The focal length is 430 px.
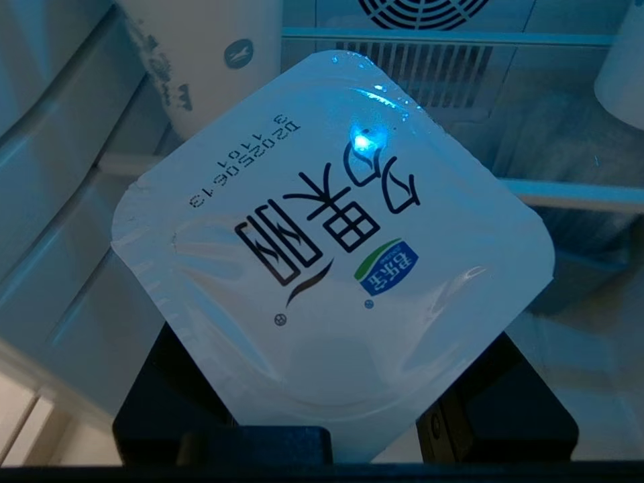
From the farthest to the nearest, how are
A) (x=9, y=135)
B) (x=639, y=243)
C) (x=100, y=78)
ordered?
(x=639, y=243) → (x=100, y=78) → (x=9, y=135)

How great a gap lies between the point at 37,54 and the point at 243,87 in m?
0.077

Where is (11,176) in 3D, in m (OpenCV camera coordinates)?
(-0.113, -0.024, 0.148)

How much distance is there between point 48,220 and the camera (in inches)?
6.65

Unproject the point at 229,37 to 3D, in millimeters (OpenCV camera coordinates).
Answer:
(-34, -74, 155)

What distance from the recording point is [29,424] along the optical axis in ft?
0.953

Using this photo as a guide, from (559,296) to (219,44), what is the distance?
0.798 ft

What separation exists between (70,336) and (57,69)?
119mm

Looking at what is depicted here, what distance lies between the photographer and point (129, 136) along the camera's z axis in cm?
20.3

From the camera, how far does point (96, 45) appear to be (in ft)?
0.581

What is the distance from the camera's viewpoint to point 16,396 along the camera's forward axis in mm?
324

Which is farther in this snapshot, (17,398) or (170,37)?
(17,398)

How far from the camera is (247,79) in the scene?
0.173 metres

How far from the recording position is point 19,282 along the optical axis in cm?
16.1

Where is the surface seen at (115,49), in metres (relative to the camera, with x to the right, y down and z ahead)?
(-0.094, -0.087, 0.188)

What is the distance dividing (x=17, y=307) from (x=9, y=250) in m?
0.025

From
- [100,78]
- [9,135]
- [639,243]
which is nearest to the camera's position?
[9,135]

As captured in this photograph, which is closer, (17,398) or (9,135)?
(9,135)

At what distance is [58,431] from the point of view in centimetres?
30.2

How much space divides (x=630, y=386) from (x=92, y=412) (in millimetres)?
309

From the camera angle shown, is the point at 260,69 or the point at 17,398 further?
the point at 17,398

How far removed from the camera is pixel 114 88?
0.632ft

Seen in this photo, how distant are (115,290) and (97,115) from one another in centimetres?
9.3
